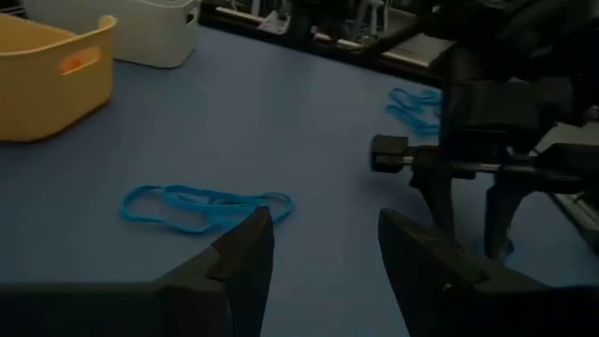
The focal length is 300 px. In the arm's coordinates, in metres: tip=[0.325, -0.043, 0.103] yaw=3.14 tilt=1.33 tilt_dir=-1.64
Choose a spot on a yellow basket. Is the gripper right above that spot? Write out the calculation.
Yellow basket: at (54, 61)
Spot straight below the gripper: below the picture
Gap right in the picture ≈ -0.193 m
Gap up in the picture ≈ 0.153 m
Picture right, in the arm's axes = (cos(yaw), sin(yaw)) = (cos(3.14), sin(3.14)) = (-1.000, 0.002)
Picture up, in the arm's axes = (-sin(yaw), cos(yaw)) = (-0.002, -1.000)
Move = gap right * picture right + gap up * picture up = -0.193 * (-1.000, 0.002) + 0.153 * (-0.002, -1.000) = (0.193, -0.153) m
New position = tip + move = (0.325, -0.043) + (0.193, -0.153) = (0.518, -0.196) m
Length of the move = sqrt(0.193^2 + (-0.153)^2) = 0.246 m
Lined up (within 0.02 m)? 0.246 >= 0.02, so no
